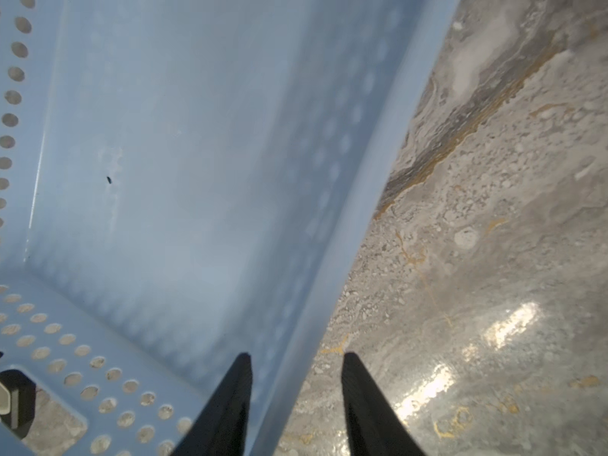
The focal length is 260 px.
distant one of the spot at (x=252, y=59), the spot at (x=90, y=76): The spot at (x=90, y=76)
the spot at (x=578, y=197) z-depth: 12 cm
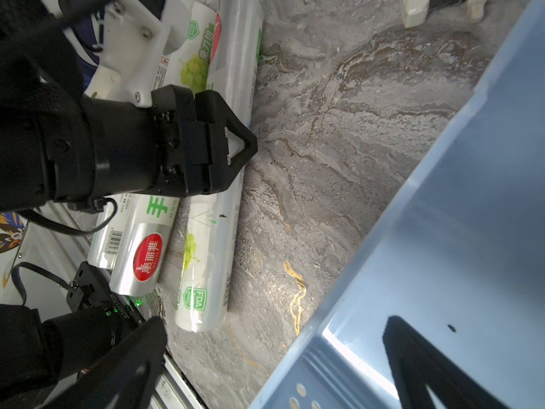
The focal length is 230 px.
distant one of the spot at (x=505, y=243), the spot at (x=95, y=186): The spot at (x=505, y=243)
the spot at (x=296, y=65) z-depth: 23 cm
